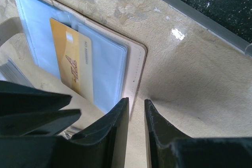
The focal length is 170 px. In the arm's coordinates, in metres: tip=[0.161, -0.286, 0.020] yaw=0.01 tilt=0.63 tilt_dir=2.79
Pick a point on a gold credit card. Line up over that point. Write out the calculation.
Gold credit card: at (71, 62)
Going straight down, the gripper lands at: (144, 94)
Error right in the image ≈ -0.082 m
Error up in the image ≈ 0.011 m
Image right, in the arm's axes = (cos(yaw), sin(yaw)) = (cos(0.01), sin(0.01)) = (1.000, 0.010)
Image up, in the arm's axes = (-sin(yaw), cos(yaw)) = (-0.010, 1.000)
Move = error right × image right + error up × image up = -0.082 × (1.000, 0.010) + 0.011 × (-0.010, 1.000) = (-0.082, 0.010) m
Goal = tip + move = (0.161, -0.286) + (-0.082, 0.010) = (0.079, -0.276) m
Length of the move = √((-0.082)² + 0.010²) = 0.083 m
Lined up before the move (within 0.02 m)? 0.083 ≥ 0.02, so no
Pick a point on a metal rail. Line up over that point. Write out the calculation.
Metal rail: at (220, 33)
Going straight down, the gripper lands at: (144, 94)
Error right in the image ≈ 0.049 m
Error up in the image ≈ 0.069 m
Image right, in the arm's axes = (cos(yaw), sin(yaw)) = (cos(0.01), sin(0.01)) = (1.000, 0.010)
Image up, in the arm's axes = (-sin(yaw), cos(yaw)) = (-0.010, 1.000)
Move = error right × image right + error up × image up = 0.049 × (1.000, 0.010) + 0.069 × (-0.010, 1.000) = (0.048, 0.069) m
Goal = tip + move = (0.161, -0.286) + (0.048, 0.069) = (0.209, -0.217) m
Length of the move = √(0.048² + 0.069²) = 0.084 m
Lined up before the move (within 0.02 m)? 0.084 ≥ 0.02, so no
